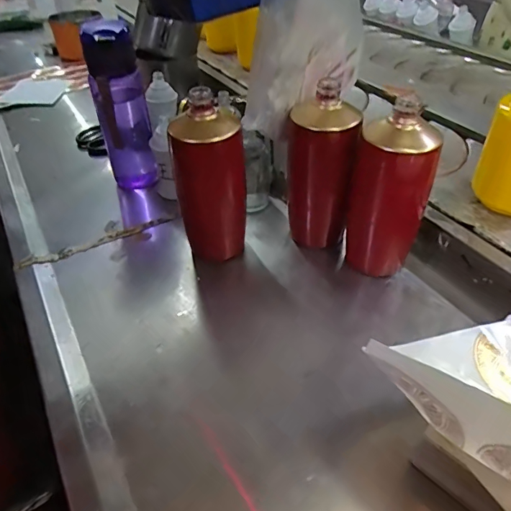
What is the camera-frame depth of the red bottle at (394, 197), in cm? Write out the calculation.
Edge pixels: (411, 94), (372, 277)
Real size parallel to the image plane ≈ 20.5 cm
Size in the image = √((411 − 372)² + (277 − 94)²) = 187 px
Focal length ≈ 430 px
Depth = focal length × real size ÷ size in the image = 430 × 20.5 ÷ 187 = 47.1 cm
